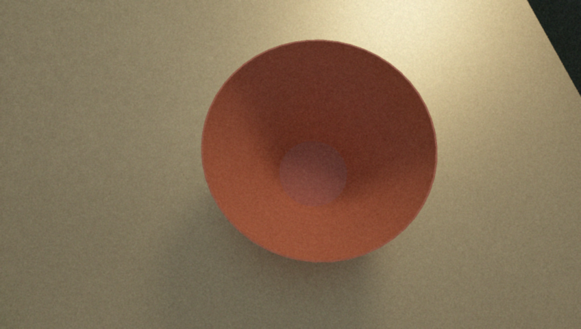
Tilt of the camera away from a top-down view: 17°
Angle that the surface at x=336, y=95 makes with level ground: 56°
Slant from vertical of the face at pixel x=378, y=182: 36°
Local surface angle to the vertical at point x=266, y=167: 38°
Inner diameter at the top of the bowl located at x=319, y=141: 15.0 cm
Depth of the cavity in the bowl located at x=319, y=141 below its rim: 7.4 cm
